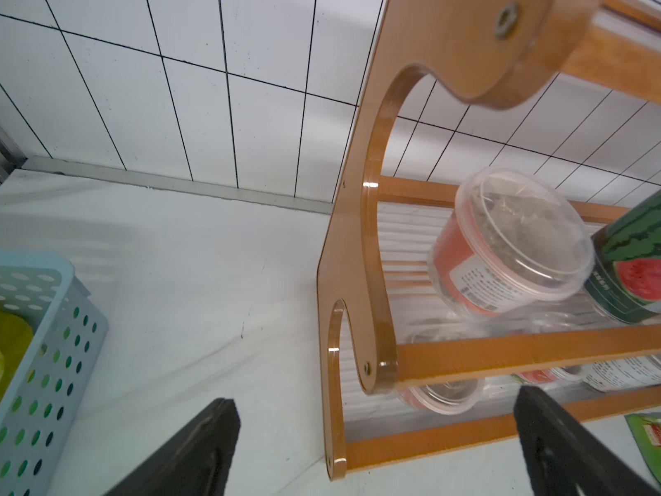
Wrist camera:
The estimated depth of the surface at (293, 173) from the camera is 38.2 centimetres.
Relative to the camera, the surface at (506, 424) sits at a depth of 28.1 centimetres.
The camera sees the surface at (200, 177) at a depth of 38.6 centimetres.
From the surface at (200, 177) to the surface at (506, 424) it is 45.8 centimetres.
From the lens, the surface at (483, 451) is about 27.9 centimetres away.
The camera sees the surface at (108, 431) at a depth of 23.8 centimetres.
